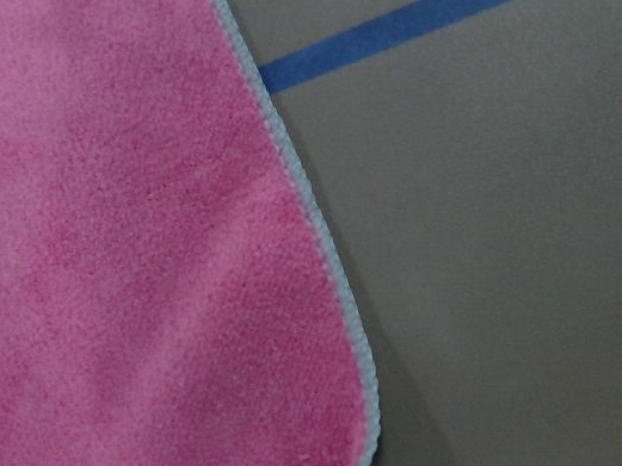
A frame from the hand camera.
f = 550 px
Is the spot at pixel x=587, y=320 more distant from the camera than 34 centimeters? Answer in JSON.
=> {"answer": false}
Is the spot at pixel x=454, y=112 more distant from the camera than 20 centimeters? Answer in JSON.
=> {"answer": false}
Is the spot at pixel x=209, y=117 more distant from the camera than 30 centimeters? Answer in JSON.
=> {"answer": false}
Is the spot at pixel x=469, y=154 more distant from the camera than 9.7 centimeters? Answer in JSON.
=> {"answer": true}
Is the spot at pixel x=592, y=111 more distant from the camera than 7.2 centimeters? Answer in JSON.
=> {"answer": true}
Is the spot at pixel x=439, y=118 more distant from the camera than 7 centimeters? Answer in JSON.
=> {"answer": true}
